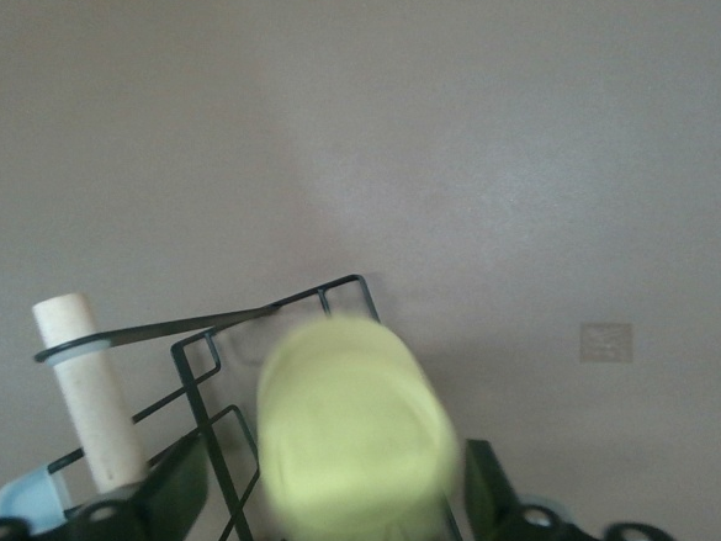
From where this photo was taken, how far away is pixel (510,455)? 11.2 inches.
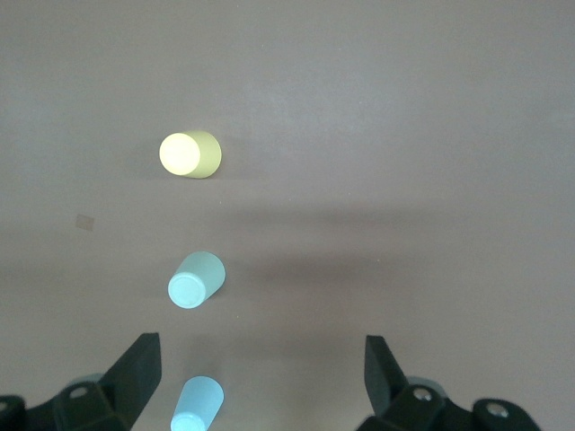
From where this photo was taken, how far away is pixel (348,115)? 20.8 inches.
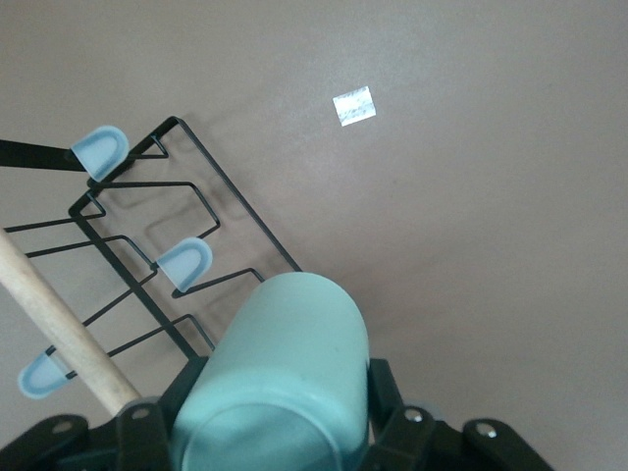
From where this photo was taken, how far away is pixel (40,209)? 13.7 inches.
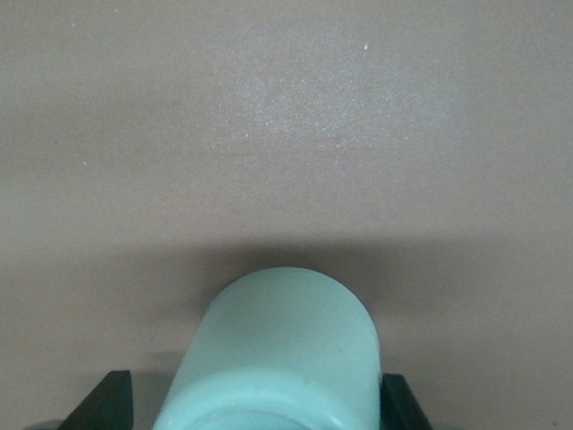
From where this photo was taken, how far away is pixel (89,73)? 6.9 inches.
